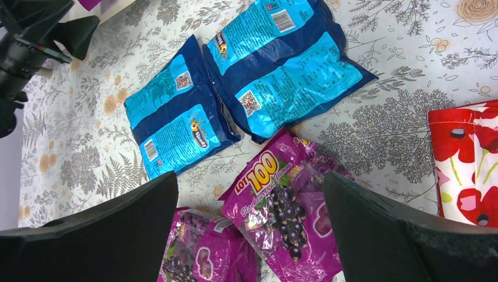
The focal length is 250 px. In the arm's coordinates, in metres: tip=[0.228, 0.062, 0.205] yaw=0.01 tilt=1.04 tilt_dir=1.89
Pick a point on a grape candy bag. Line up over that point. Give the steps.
Grape candy bag: at (209, 255)
Where the gripper would land: (316, 170)
Error right in the picture ≈ -0.124 m
Error up in the picture ≈ -0.105 m
Picture right, in the arm's axes = (cos(yaw), sin(yaw)) = (cos(0.01), sin(0.01)) = (1.000, 0.010)
Picture up, in the arm's axes = (-sin(yaw), cos(yaw)) = (-0.010, 1.000)
Move = error right · picture right + error up · picture up = -0.124 · (1.000, 0.010) + (-0.105) · (-0.010, 1.000) = (-0.123, -0.106) m
Goal = tip + move = (0.228, 0.062) + (-0.123, -0.106) = (0.105, -0.044) m
Length of the move = √((-0.123)² + (-0.106)²) = 0.162 m
Lined up before moving (within 0.02 m)? 0.162 ≥ 0.02, so no
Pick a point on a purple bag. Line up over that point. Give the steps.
Purple bag: at (273, 208)
Where the gripper would land: (316, 170)
Error right in the picture ≈ -0.044 m
Error up in the picture ≈ -0.044 m
Picture right, in the arm's axes = (cos(yaw), sin(yaw)) = (cos(0.01), sin(0.01)) = (1.000, 0.010)
Picture up, in the arm's axes = (-sin(yaw), cos(yaw)) = (-0.010, 1.000)
Move = error right · picture right + error up · picture up = -0.044 · (1.000, 0.010) + (-0.044) · (-0.010, 1.000) = (-0.044, -0.044) m
Goal = tip + move = (0.228, 0.062) + (-0.044, -0.044) = (0.184, 0.018) m
Length of the move = √((-0.044)² + (-0.044)²) = 0.062 m
Lined up before moving (within 0.02 m)? 0.062 ≥ 0.02, so no
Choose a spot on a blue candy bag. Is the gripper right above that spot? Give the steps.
Blue candy bag: at (180, 129)
Where the gripper would land: (316, 170)
Error right in the picture ≈ -0.205 m
Error up in the picture ≈ 0.061 m
Picture right, in the arm's axes = (cos(yaw), sin(yaw)) = (cos(0.01), sin(0.01)) = (1.000, 0.010)
Picture up, in the arm's axes = (-sin(yaw), cos(yaw)) = (-0.010, 1.000)
Move = error right · picture right + error up · picture up = -0.205 · (1.000, 0.010) + 0.061 · (-0.010, 1.000) = (-0.206, 0.059) m
Goal = tip + move = (0.228, 0.062) + (-0.206, 0.059) = (0.022, 0.121) m
Length of the move = √((-0.206)² + 0.059²) = 0.214 m
Lined up (within 0.02 m)? 0.214 ≥ 0.02, so no
